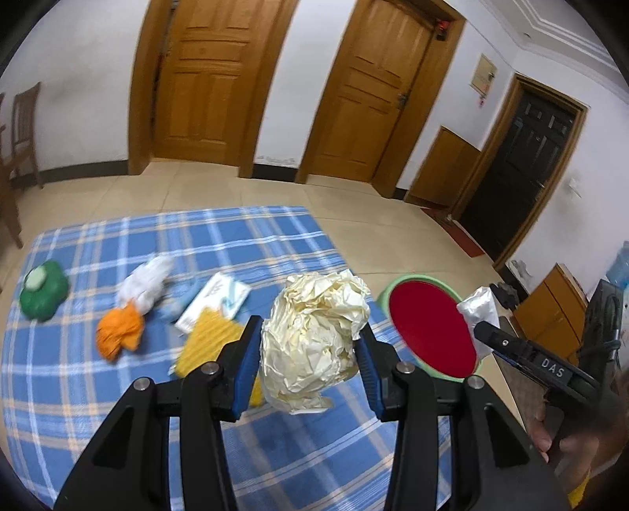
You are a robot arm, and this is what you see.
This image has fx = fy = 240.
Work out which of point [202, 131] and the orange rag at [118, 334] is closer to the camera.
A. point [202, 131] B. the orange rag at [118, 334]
B

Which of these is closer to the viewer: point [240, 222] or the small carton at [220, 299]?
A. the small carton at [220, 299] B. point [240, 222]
A

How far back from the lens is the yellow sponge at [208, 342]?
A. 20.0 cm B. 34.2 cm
A

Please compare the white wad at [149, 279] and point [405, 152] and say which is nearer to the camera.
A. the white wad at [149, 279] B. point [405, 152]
A

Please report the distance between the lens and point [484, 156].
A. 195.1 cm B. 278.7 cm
A

